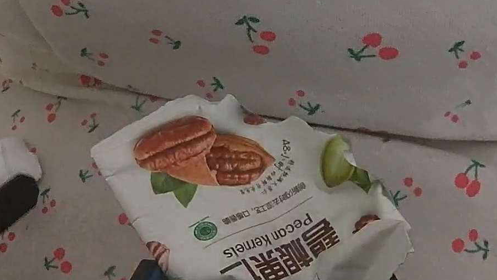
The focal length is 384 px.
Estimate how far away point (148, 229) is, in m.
0.101
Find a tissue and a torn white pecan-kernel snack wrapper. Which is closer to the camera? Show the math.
Tissue: pixel (6, 160), depth ~ 17.1 cm
Torn white pecan-kernel snack wrapper: pixel (258, 226), depth ~ 10.2 cm
Compare the depths: 10.2 < 17.1
Answer: torn white pecan-kernel snack wrapper
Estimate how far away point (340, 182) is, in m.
0.110
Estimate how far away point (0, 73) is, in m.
0.214
